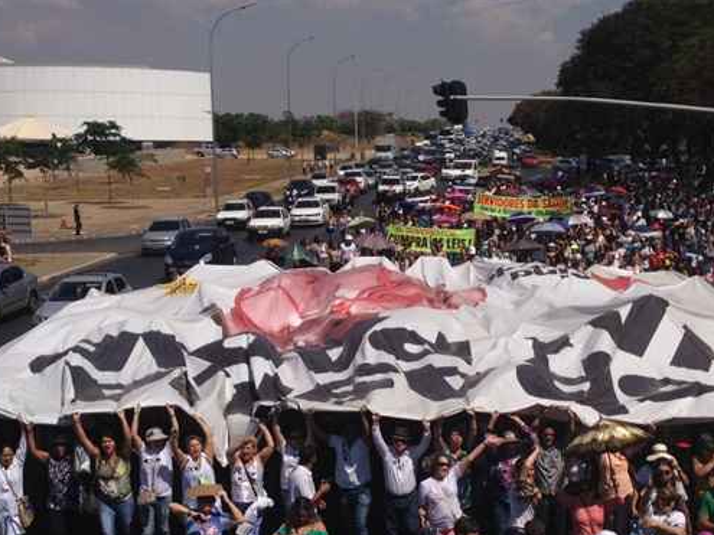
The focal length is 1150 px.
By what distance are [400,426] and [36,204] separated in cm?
6806

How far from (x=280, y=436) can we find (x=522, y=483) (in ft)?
8.46

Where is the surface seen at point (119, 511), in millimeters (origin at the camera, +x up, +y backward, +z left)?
(-2341, -11123, 2280)

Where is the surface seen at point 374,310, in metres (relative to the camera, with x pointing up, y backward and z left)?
(-0.54, -14.37, -0.22)

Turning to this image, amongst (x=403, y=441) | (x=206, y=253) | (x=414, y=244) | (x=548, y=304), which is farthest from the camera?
(x=206, y=253)

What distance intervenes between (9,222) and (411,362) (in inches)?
1387

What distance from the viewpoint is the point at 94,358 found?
12552mm

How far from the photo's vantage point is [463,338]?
512 inches

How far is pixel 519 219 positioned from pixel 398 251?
6.06 m

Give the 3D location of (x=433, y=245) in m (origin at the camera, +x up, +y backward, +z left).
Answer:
(0.52, -27.33, -1.83)

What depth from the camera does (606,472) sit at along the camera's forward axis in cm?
992

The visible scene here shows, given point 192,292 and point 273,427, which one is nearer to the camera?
point 273,427

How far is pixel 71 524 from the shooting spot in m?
11.6

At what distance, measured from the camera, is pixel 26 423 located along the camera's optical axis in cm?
1159

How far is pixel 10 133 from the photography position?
3069 inches

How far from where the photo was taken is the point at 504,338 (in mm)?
12878

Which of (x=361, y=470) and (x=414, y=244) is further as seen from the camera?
(x=414, y=244)

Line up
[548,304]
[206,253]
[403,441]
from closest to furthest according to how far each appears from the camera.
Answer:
[403,441] → [548,304] → [206,253]

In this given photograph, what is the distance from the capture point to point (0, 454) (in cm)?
1133

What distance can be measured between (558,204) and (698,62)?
85.8 ft

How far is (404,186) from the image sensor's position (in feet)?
205

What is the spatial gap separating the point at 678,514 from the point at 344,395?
4.00m

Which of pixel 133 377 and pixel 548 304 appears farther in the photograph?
pixel 548 304
